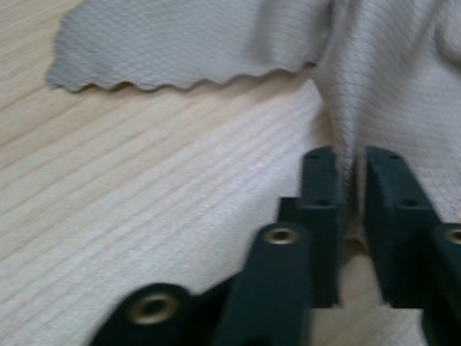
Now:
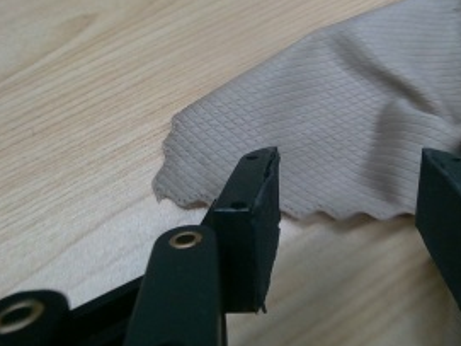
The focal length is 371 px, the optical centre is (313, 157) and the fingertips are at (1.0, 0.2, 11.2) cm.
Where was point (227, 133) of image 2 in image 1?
[114, 25]
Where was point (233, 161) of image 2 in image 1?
[121, 47]
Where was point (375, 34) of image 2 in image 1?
out of view
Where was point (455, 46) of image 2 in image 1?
out of view
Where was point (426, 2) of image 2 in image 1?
out of view
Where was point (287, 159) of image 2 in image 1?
[175, 45]
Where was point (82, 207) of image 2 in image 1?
out of view
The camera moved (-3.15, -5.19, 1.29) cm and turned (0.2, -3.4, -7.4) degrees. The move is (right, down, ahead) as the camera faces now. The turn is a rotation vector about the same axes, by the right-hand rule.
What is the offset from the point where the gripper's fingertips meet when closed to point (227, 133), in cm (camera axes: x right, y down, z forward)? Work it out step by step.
In image 1: (114, 25)
Lens distortion: small
With the camera's turn undone = (114, 25) rotated by (-0.2, 3.4, 7.4) degrees = (159, 8)
Disparity in y = 8 - 133 = -125 px
Pixels from centre = 8 - 157 = -149 px
Depth = (focal length * move down - pixels from centre * move ahead) / disparity = (371 * (-5.19) - (-149) * 1.29) / (-125) = (-1925.49 - (-192.21)) / (-125) = -1733.28 / (-125) = 13.9 cm
Right of the camera = (x - centre x) * depth / focal length = (227 - 313) * 13.9 / 371 = -3.2 cm
Down from the camera = (y - centre y) * depth / focal length = (133 - 157) * 13.9 / 371 = -0.9 cm
Offset = (right, down, depth) - fingertips = (-3.2, -0.9, 13.9) - (1.0, 0.2, 11.2) = (-4.2, -1.1, 2.7) cm
Is that point where the fingertips would close? no
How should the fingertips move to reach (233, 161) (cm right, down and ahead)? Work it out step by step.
In image 1: (121, 47)
Lens distortion: small
With the camera's turn undone = (121, 47) rotated by (-0.2, 3.4, 7.4) degrees = (163, 30)
Disparity in y = 30 - 161 = -131 px
Pixels from centre = 30 - 157 = -127 px
Depth = (focal length * move down - pixels from centre * move ahead) / disparity = (371 * (-5.19) - (-127) * 1.29) / (-131) = (-1925.49 - (-163.83)) / (-131) = -1761.66 / (-131) = 13.4 cm
Right of the camera = (x - centre x) * depth / focal length = (233 - 313) * 13.4 / 371 = -2.9 cm
Down from the camera = (y - centre y) * depth / focal length = (161 - 157) * 13.4 / 371 = 0.1 cm
Offset = (right, down, depth) - fingertips = (-2.9, 0.1, 13.4) - (1.0, 0.2, 11.2) = (-3.9, -0.1, 2.2) cm
Is that point where the fingertips would close? no
